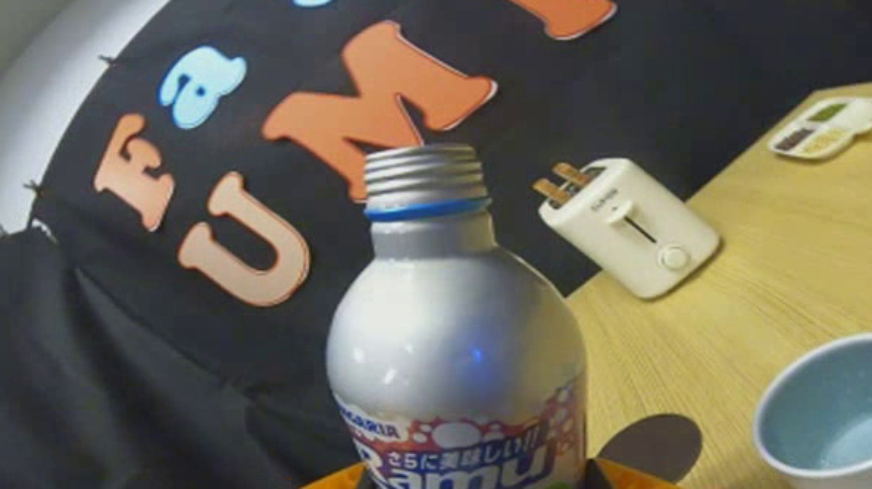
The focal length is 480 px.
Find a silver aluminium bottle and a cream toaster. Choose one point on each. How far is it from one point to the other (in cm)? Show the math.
Silver aluminium bottle: at (459, 369), depth ≈ 10.0 cm
Cream toaster: at (630, 226), depth ≈ 50.3 cm
Gap across the image ≈ 21.1 cm
Depth gap = 50.3 - 10.0 = 40.3 cm
Total distance = √(gap across the image² + depth gap²) = √(21.1² + 40.3²) = 45.5 cm
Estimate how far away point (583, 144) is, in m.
0.827
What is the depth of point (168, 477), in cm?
100.8
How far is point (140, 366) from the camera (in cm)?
114.8
